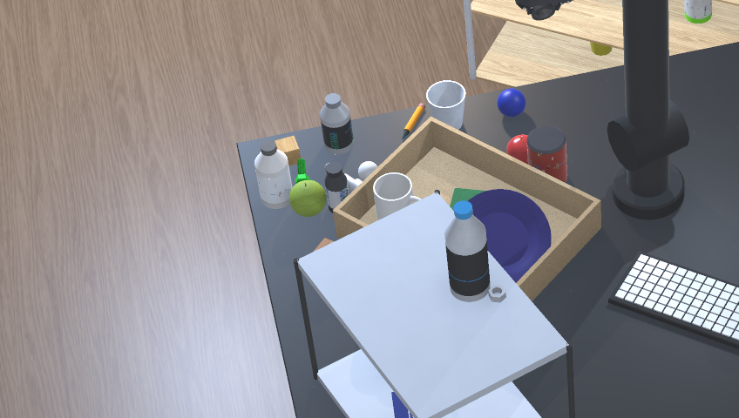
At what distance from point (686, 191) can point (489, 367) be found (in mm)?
826

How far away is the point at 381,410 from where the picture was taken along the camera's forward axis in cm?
402.9

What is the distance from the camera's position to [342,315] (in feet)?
12.432

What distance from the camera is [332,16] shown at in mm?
5878

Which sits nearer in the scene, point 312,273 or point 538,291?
point 312,273

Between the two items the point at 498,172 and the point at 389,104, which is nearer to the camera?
the point at 498,172

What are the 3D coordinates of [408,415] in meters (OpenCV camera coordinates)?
(0.066, 0.355, 3.927)

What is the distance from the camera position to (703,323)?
4.096 meters

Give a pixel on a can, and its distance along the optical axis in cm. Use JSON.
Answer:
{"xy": [548, 151], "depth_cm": 429.6}

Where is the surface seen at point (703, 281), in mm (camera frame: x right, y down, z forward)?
(608, 132, 4166)

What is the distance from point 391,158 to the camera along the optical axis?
172.02 inches

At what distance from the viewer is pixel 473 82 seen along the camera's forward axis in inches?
223.05

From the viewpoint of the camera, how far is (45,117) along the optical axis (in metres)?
5.721

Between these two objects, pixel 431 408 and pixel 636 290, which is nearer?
pixel 431 408

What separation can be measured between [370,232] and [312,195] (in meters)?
0.449

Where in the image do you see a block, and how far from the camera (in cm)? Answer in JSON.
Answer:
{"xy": [289, 149], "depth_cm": 446.0}

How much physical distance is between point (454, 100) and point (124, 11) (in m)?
1.688

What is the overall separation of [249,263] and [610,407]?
1504 mm

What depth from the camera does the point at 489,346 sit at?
3716 millimetres
